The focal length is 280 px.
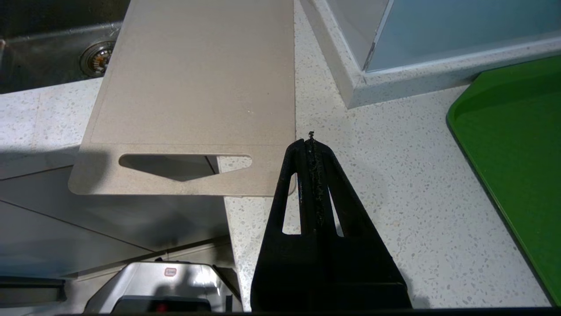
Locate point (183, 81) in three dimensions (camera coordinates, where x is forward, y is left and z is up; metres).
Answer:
(0.359, 0.125, 0.098)

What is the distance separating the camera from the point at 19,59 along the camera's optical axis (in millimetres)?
671

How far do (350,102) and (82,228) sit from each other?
25.17 inches

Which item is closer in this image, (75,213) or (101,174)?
(101,174)

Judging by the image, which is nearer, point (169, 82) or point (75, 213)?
point (169, 82)

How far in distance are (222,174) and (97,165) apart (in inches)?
5.65

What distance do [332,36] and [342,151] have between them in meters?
0.140

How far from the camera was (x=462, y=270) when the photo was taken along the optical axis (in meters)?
0.260

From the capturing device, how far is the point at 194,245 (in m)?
1.109

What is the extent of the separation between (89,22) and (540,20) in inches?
34.34

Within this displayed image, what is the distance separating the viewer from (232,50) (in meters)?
0.377

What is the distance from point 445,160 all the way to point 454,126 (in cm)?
4.4

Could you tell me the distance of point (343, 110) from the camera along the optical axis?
33.9 cm

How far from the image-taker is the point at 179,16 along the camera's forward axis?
1.338ft

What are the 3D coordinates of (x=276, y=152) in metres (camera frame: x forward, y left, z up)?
(0.314, 0.006, 0.006)

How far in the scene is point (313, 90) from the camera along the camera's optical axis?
351mm

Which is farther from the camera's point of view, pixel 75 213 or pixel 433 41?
pixel 75 213

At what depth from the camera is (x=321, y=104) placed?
13.48 inches

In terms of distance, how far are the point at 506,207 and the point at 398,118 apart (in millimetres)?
145

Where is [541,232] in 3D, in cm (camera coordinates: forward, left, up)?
(28.1, -26.2, -7.5)

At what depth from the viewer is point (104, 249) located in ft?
2.677
